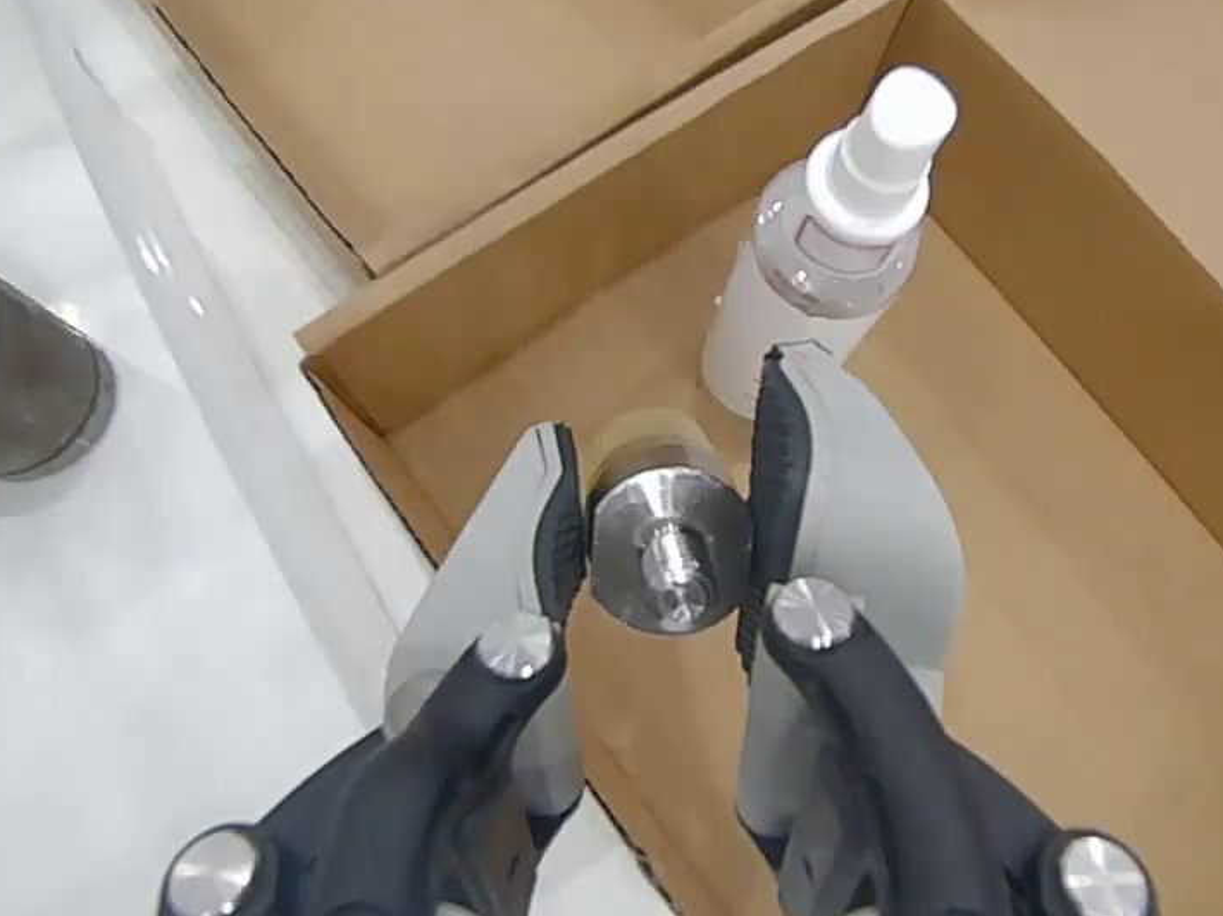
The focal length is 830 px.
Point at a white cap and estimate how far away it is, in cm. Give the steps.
Position in the image: (872, 167)
Endpoints: (837, 218), (950, 92)
Apparent span = sqrt((950 - 837)**2 + (218 - 92)**2) = 169 px
Physical span ~ 3.1 cm
Depth = focal length * physical span / apparent span = 830 * 3.1 / 169 = 15.2 cm
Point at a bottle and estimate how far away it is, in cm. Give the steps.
Position in the image: (827, 262)
Endpoints: (759, 211), (908, 274)
Apparent span = sqrt((908 - 759)**2 + (274 - 211)**2) = 162 px
Physical span ~ 3.6 cm
Depth = focal length * physical span / apparent span = 830 * 3.6 / 162 = 18.4 cm
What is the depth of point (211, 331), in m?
0.27
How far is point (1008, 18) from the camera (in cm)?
25.3
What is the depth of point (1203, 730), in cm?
25.6
